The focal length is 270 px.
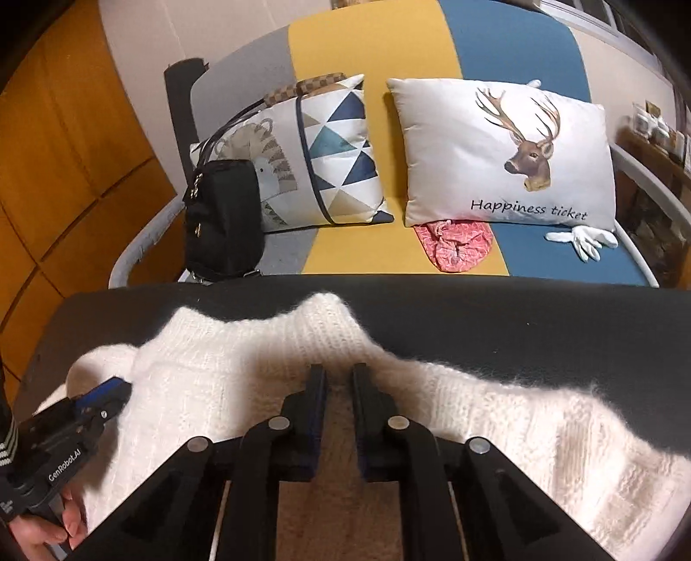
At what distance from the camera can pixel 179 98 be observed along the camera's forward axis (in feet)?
1.920

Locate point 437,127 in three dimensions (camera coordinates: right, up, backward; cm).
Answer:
(17.7, 31.8, -38.9)

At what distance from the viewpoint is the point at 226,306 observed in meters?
0.182

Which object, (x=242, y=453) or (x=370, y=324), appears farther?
(x=370, y=324)

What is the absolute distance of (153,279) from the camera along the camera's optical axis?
943 millimetres

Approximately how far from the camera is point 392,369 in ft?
0.382

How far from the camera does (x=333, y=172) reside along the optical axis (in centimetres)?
48.5

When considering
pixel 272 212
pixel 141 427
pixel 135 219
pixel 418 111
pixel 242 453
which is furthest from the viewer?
pixel 135 219

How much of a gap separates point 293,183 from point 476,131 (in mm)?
381

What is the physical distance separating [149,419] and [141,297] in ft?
0.686

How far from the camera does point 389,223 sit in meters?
0.556

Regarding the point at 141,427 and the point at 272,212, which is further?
the point at 272,212

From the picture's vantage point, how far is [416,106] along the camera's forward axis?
39.2 cm

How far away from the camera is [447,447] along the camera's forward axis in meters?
0.069

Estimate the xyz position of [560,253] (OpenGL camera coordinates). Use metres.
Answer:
(0.424, 0.090, -0.377)

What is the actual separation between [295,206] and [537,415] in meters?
0.566

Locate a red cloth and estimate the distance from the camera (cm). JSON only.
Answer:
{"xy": [454, 246], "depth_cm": 44.1}

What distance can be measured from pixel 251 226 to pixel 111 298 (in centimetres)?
31.6
